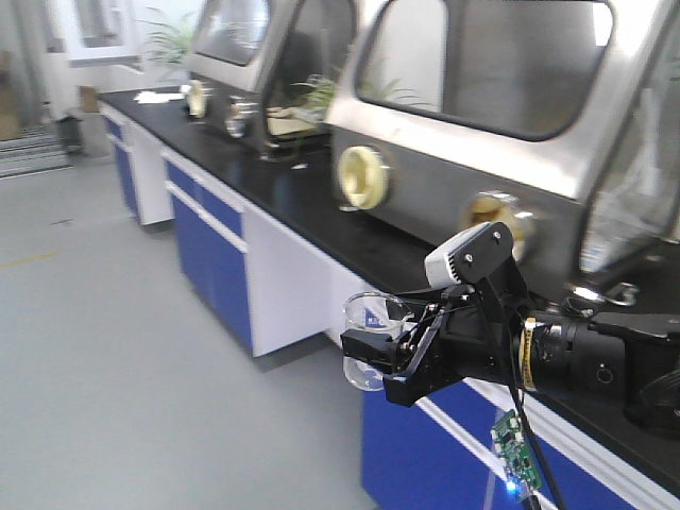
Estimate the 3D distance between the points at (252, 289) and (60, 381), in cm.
79.0
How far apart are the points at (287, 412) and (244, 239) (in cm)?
62.3
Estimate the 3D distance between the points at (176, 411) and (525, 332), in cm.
163.9
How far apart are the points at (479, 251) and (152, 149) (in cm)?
278.7
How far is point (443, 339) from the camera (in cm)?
38.7
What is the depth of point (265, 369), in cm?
200.8
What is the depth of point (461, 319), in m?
0.38
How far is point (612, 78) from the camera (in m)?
0.84
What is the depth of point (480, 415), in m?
0.95
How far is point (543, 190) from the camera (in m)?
0.89
